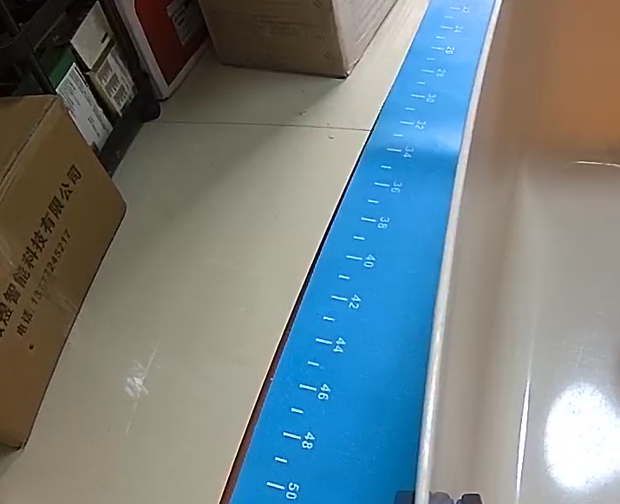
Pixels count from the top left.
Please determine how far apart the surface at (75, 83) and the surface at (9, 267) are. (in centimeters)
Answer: ~29.2 cm.
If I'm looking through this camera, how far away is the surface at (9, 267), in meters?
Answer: ~0.721 m.
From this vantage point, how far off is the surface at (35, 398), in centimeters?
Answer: ~78.1 cm.
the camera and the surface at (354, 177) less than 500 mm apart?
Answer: Yes.
